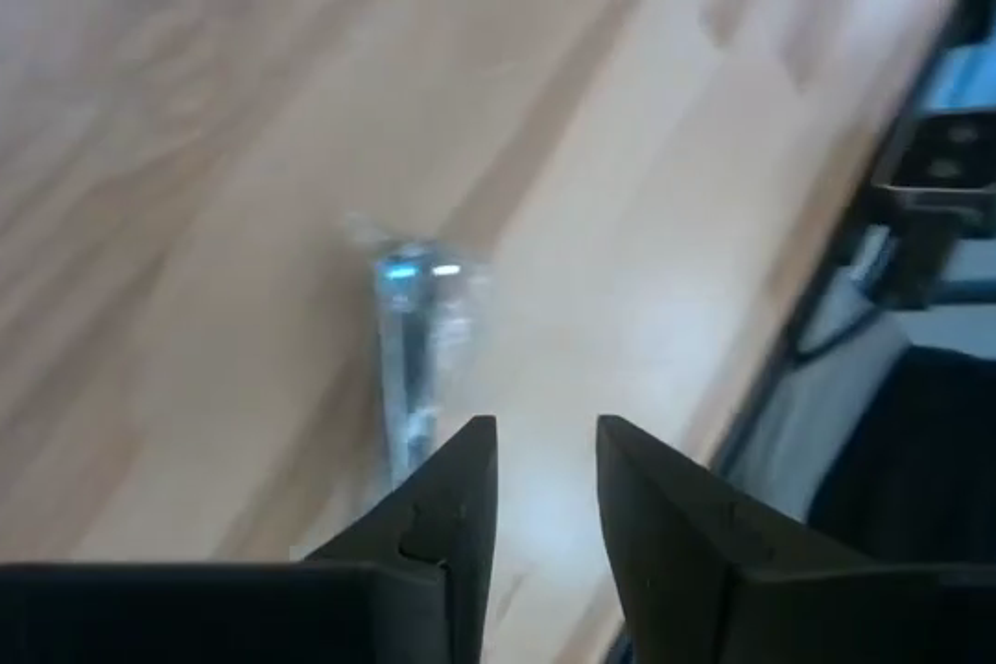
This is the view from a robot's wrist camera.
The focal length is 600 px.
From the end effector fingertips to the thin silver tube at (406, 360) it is 0.051 m.
